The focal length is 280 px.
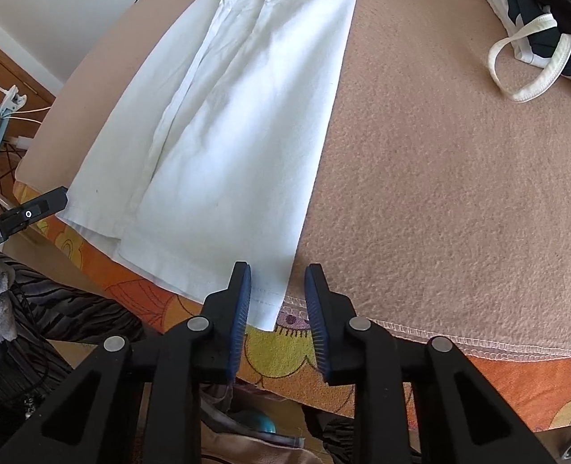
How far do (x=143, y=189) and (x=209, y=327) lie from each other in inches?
5.28

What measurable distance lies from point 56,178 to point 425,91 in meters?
0.387

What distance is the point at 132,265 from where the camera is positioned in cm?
16.2

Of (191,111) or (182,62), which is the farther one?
(182,62)

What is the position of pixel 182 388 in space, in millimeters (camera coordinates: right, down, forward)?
(-24, 38, 56)

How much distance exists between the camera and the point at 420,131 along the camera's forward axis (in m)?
0.133

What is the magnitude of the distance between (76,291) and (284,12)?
0.493 metres

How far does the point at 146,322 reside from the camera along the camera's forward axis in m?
0.152

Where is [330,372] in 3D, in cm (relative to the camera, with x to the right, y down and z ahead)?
(1.2, 3.8, 6.6)

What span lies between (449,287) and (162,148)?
20.1cm

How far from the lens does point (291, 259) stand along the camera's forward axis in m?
0.132

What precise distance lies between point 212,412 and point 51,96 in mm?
1897

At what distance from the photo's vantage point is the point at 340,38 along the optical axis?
0.535 feet

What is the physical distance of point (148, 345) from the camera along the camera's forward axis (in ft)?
0.232

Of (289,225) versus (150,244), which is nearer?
(289,225)

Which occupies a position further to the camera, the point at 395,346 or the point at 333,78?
the point at 333,78

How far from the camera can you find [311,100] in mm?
154

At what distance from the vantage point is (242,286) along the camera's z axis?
0.104m

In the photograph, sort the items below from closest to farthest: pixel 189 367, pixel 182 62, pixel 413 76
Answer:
pixel 189 367 < pixel 413 76 < pixel 182 62

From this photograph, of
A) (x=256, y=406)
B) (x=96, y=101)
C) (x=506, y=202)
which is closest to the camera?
(x=506, y=202)

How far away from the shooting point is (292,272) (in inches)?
5.24

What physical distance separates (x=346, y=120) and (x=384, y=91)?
3.5 cm

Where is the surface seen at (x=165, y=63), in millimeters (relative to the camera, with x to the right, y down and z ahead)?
(-122, -169, 223)
